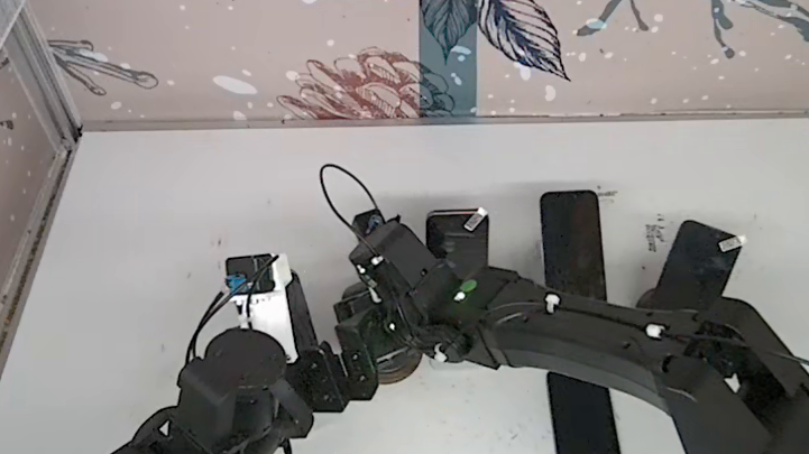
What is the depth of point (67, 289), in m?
1.073
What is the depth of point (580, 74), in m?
1.230
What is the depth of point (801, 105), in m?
1.274
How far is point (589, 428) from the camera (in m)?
0.922
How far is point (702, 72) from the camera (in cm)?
123.0
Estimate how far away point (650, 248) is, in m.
1.088
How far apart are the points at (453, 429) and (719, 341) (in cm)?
43.0
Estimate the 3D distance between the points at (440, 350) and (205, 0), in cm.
65.0
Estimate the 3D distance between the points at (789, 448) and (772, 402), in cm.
3.3
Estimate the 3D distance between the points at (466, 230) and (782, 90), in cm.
63.2
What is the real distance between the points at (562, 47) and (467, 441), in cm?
58.9
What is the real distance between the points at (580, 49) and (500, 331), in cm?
65.6
